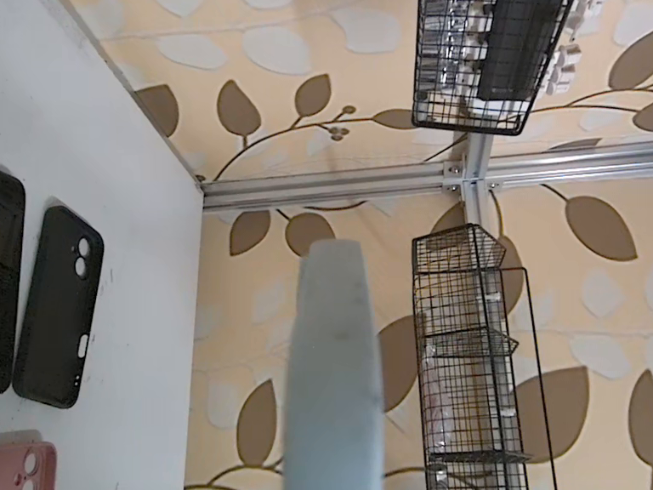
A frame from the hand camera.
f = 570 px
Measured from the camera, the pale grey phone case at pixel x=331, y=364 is 7 cm away.
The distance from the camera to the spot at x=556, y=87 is 43 cm.
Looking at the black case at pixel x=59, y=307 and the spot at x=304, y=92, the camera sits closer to the black case at pixel x=59, y=307.
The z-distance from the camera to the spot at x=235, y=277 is 88 cm.
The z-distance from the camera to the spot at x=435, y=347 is 74 cm.
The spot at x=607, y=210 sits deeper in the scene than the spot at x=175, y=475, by 13 cm.
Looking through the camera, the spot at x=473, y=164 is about 81 cm away.
